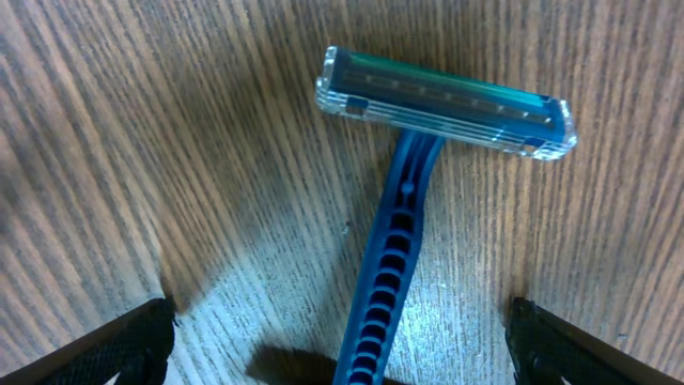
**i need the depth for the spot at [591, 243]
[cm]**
8.6 centimetres

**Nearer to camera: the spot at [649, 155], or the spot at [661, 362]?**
The spot at [649, 155]

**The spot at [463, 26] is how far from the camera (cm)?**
6.3 centimetres

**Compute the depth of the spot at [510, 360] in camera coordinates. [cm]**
10.6 centimetres

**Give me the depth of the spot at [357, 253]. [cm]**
8.8 centimetres

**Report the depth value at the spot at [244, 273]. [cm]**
9.2 centimetres

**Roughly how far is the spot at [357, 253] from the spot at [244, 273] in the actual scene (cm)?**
3.1 centimetres

